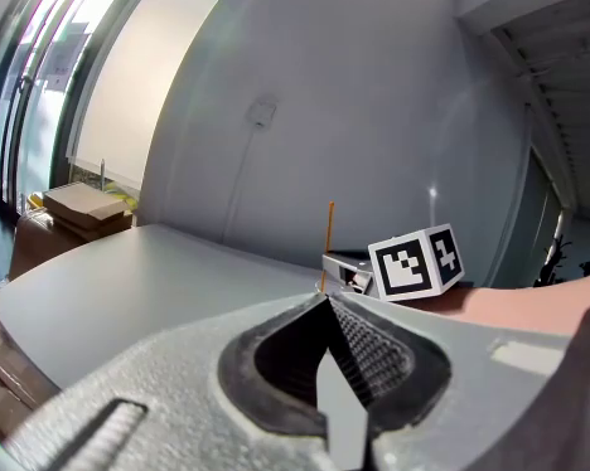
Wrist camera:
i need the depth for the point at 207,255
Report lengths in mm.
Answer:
609
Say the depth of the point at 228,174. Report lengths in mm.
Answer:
674
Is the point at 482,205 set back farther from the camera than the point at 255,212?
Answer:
Yep
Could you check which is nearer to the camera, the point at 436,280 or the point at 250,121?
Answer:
point at 436,280
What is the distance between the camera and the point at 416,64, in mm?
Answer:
557
